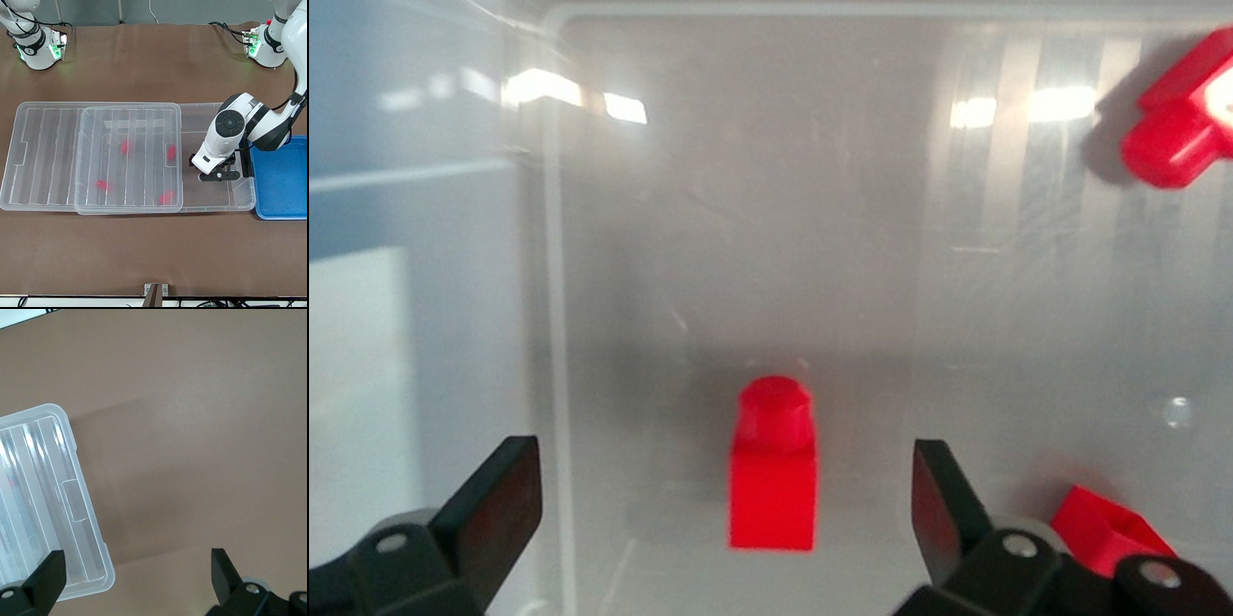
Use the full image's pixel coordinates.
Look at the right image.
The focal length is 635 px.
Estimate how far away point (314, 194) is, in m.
0.240
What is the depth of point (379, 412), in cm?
26.3
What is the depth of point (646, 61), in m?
0.238
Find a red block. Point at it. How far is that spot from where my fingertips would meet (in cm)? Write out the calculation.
Where the fingertips would meet: pixel (726, 476), depth ≈ 16.4 cm
Red block: pixel (773, 466), depth ≈ 22.0 cm
Forward = object depth - fingertip depth = 22.0 - 16.4 = 5.6 cm
Right of the fingertips ≈ 1.3 cm
Down from the fingertips ≈ 1.7 cm
Total distance = sqrt(forward^2 + right^2 + down^2) = sqrt(5.6^2 + 1.3^2 + 1.7^2) = 6.0 cm
